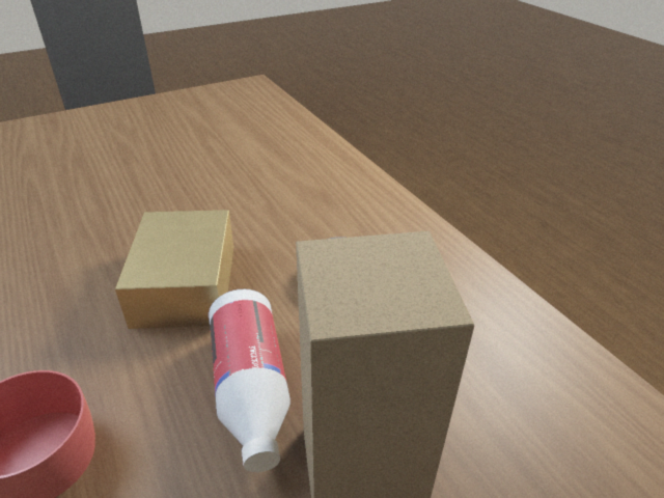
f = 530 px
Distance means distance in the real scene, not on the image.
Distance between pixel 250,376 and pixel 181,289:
148 mm
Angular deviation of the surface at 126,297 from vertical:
0 deg
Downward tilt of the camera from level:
38 deg
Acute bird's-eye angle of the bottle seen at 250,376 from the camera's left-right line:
77 deg
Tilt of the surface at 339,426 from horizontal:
90 deg
